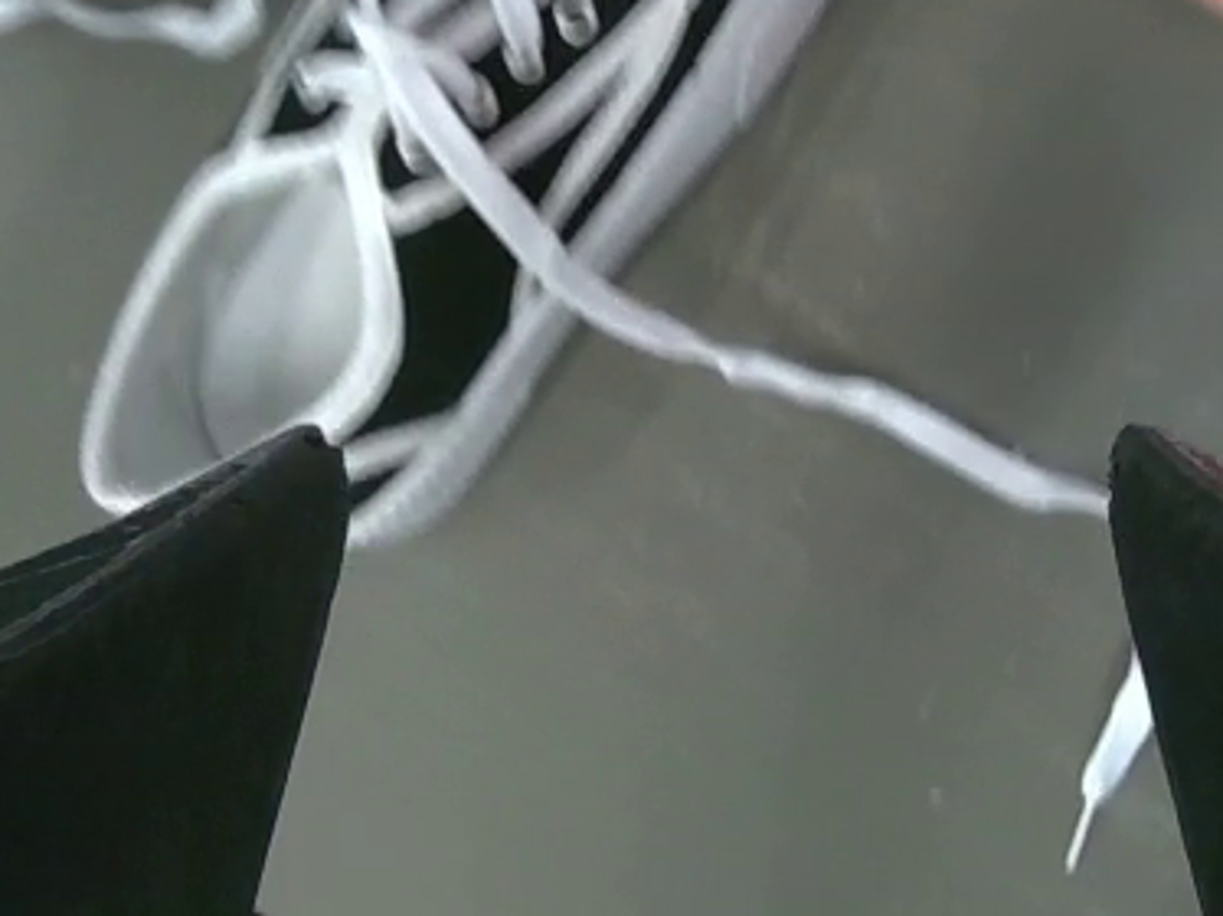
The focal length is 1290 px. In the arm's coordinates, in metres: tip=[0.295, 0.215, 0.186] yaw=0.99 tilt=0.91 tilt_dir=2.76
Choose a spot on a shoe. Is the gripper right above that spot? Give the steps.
Shoe: pixel (495, 44)
Spot straight below the gripper: (900, 374)
Gap right in the image ≈ -0.077 m
Gap up in the image ≈ 0.070 m
Image right, in the arm's axes = (cos(yaw), sin(yaw)) = (cos(0.99), sin(0.99)) = (0.549, 0.836)
Image up, in the arm's axes = (-sin(yaw), cos(yaw)) = (-0.836, 0.549)
Move = gap right · image right + gap up · image up = -0.077 · (0.549, 0.836) + 0.070 · (-0.836, 0.549) = (-0.101, -0.026) m
New position = tip + move = (0.295, 0.215) + (-0.101, -0.026) = (0.194, 0.189) m
Distance to move = √((-0.101)² + (-0.026)²) = 0.104 m
Lined up (within 0.02 m)? 0.104 ≥ 0.02, so no
